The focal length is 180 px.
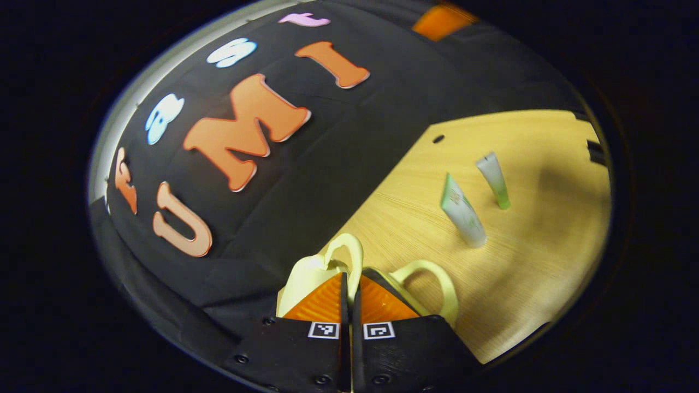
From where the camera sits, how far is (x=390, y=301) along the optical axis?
9.1 centimetres

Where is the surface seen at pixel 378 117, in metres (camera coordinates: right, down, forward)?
(0.118, -0.391, 0.651)

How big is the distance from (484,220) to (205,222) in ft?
2.66

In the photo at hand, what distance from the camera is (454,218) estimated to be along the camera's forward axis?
0.19 m

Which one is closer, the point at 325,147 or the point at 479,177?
the point at 479,177

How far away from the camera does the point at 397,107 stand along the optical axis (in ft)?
1.98

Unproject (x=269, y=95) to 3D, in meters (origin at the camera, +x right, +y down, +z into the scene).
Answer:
(-0.267, -0.392, 0.440)

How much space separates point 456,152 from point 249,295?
1036mm

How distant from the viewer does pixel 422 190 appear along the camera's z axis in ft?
1.61

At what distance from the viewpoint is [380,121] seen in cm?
66.5

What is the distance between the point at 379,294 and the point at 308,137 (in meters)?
0.60

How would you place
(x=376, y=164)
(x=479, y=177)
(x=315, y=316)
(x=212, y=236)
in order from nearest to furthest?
1. (x=315, y=316)
2. (x=479, y=177)
3. (x=212, y=236)
4. (x=376, y=164)

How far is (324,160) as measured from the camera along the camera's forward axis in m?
0.61

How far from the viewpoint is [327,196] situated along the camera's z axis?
0.65m

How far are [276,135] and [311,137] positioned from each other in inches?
5.00

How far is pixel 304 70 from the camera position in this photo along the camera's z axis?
1.501 feet

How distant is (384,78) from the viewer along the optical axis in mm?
514

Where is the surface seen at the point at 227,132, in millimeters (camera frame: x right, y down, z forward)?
(-398, -248, 427)

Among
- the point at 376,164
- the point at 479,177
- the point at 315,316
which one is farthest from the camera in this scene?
the point at 376,164

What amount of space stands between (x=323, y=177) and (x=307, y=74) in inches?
18.14

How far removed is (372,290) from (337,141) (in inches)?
23.78

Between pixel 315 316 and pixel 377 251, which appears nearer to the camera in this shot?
pixel 315 316
